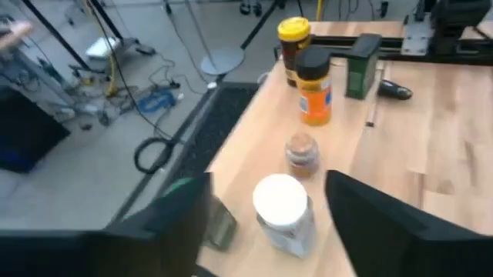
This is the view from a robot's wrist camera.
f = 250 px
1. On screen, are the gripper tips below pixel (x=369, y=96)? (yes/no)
Yes.
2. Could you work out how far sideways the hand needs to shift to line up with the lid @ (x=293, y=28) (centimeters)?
Looks like 5.8 centimeters right.
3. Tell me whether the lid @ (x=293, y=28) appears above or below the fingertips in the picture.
In the picture, the lid @ (x=293, y=28) is above the fingertips.
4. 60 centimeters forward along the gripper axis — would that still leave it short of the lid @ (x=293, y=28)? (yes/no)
no
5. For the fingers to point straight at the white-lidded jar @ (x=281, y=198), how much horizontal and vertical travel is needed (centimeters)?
1.8 centimeters right and 6.6 centimeters down to line up with the white-lidded jar @ (x=281, y=198).
